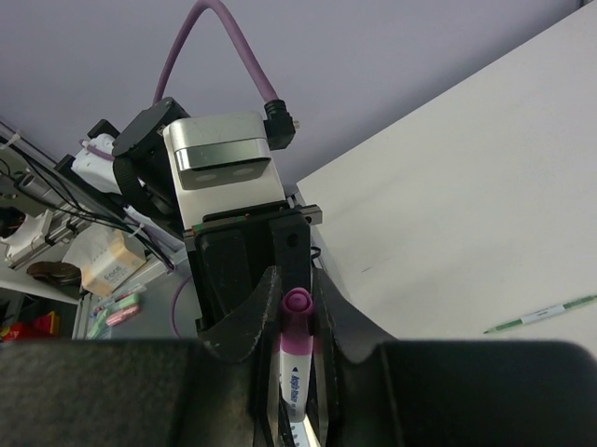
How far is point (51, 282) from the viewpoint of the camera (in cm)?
148.3

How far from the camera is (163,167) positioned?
0.236 m

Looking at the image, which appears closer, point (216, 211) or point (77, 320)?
point (216, 211)

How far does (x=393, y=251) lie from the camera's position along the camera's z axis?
1.914 feet

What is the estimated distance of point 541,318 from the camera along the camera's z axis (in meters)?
0.436

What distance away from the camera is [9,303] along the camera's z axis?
244.2cm

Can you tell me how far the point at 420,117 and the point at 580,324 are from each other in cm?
46.4

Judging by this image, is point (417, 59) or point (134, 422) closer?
point (134, 422)

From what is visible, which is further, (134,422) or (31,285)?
(31,285)

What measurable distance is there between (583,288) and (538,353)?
0.514m

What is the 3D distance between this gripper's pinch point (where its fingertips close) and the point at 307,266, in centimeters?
5.2

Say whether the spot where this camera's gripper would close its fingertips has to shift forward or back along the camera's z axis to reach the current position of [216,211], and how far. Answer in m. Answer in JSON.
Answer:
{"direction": "forward", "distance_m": 0.053}

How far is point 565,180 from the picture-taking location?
1.702ft

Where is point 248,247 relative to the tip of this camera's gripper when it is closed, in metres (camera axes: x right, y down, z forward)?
(-0.027, -0.009, 0.050)

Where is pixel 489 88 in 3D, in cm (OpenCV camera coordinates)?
(35.5, -26.4, 68.8)

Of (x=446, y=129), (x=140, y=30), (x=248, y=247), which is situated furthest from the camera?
(x=446, y=129)

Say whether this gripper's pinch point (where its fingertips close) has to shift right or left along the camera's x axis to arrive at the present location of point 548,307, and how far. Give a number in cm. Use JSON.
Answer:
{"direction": "right", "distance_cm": 30.1}

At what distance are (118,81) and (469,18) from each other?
646 millimetres

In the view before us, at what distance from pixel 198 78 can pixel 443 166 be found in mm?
450

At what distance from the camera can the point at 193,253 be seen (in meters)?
0.200

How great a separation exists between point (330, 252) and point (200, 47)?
15.90 inches

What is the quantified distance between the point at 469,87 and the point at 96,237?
870mm

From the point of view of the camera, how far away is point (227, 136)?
0.521ft

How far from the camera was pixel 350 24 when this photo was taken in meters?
0.634

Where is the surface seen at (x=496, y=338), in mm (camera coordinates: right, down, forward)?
(242, 138, 450)

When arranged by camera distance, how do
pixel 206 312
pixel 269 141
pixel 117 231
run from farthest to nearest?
pixel 117 231
pixel 206 312
pixel 269 141

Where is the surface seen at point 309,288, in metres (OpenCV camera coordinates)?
(0.004, 0.034, 0.204)
